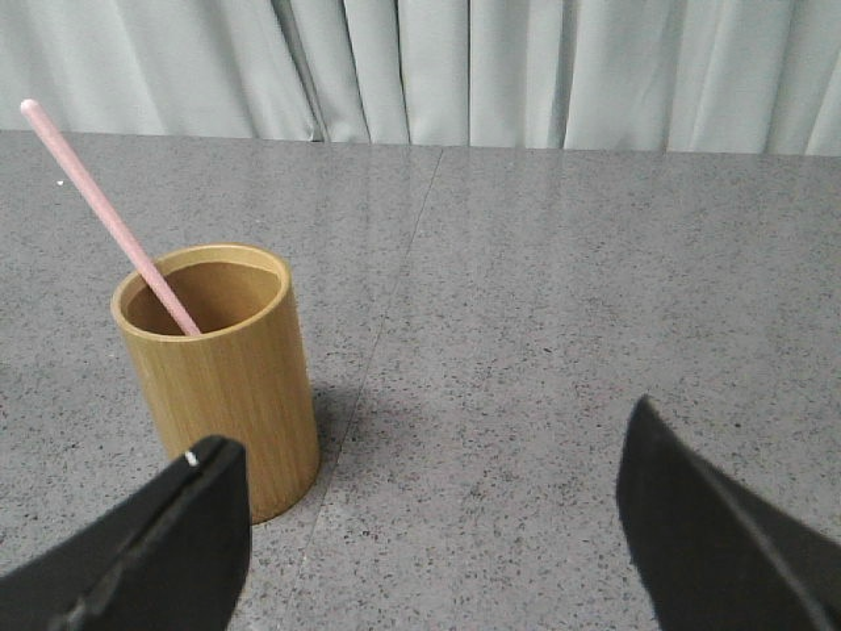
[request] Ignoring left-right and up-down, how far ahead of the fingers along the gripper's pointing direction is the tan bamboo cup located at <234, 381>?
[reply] 16.9 cm
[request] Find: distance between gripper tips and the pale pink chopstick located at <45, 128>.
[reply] 26.3 cm
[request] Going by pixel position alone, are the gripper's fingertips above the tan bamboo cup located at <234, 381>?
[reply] no
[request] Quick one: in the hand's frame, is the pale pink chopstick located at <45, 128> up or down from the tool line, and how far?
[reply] up 4.1 cm
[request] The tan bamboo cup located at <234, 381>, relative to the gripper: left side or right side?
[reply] left
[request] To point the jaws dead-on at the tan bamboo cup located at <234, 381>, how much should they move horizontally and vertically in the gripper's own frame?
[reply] left 8.8 cm and down 7.0 cm
